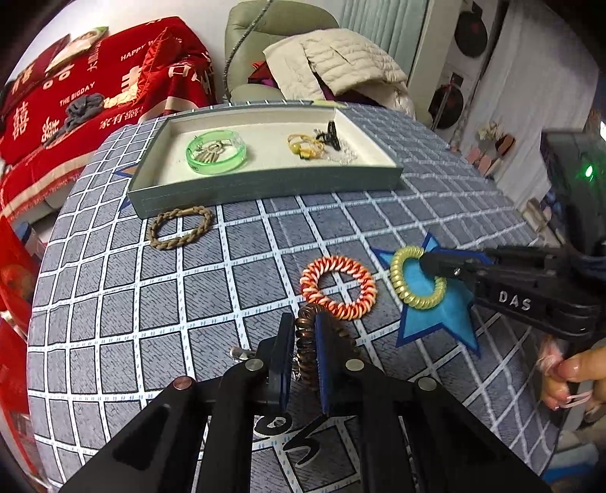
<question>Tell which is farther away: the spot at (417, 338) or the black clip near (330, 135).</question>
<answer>black clip near (330, 135)</answer>
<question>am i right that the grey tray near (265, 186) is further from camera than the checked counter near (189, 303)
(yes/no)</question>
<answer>Yes</answer>
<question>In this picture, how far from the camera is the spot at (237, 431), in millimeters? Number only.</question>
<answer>45</answer>
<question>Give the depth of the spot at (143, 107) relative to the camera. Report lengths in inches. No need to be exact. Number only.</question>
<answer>23</answer>
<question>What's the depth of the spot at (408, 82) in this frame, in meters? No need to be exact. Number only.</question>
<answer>1.02</answer>
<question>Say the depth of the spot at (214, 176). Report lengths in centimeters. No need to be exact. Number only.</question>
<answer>18</answer>
